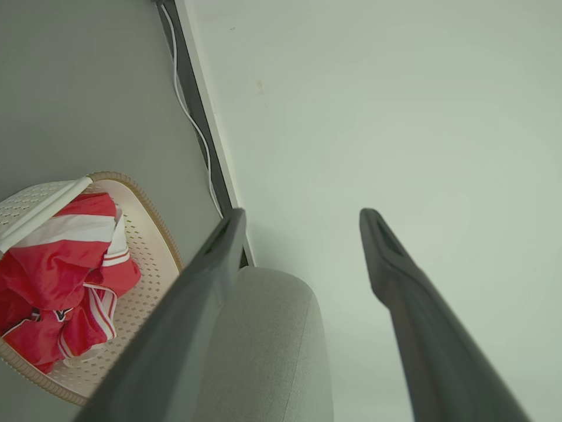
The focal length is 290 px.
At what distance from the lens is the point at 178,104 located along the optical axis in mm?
623

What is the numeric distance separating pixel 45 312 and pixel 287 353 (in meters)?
0.412

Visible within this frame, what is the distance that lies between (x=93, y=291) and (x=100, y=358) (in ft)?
0.339

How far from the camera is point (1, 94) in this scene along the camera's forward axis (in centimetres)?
33.0

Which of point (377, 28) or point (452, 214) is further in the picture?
point (452, 214)

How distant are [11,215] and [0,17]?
247 millimetres

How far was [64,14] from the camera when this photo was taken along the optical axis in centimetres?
38.6

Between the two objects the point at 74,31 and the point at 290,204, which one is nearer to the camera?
the point at 74,31

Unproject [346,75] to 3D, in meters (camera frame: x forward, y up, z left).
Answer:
(0.532, 0.260, -0.127)

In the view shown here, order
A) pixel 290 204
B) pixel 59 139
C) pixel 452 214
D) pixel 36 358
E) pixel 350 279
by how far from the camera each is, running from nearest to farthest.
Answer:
pixel 36 358, pixel 59 139, pixel 452 214, pixel 290 204, pixel 350 279

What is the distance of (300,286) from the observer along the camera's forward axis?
28.03 inches

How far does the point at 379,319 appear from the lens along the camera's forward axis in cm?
94.1

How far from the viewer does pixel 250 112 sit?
635 millimetres

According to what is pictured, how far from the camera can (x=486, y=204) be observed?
1.954 ft

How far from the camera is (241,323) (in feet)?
2.036

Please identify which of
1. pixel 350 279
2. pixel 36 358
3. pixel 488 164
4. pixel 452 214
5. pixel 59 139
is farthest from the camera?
pixel 350 279

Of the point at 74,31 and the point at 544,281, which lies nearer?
the point at 74,31

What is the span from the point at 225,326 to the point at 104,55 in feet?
1.808

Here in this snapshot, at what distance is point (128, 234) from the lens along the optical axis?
445 millimetres

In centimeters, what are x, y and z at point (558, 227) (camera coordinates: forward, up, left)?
(57.3, -3.6, -60.4)

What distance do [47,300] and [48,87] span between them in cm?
28.1

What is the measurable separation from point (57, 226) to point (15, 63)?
0.720 ft

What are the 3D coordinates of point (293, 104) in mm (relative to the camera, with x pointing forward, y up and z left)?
(596, 225, -26)
